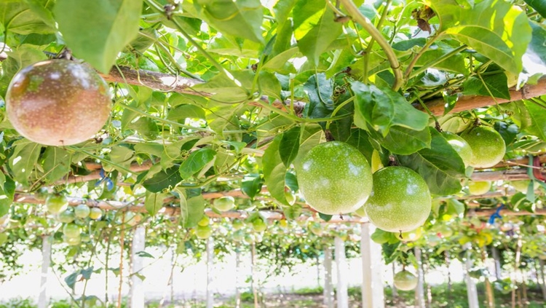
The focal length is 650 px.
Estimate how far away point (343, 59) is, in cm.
57.3
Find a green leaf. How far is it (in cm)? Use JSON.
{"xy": [384, 110], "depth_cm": 47.5}
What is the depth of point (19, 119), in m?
0.418
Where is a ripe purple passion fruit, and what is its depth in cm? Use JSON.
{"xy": [57, 103], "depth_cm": 41.6}
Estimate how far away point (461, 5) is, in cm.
50.6
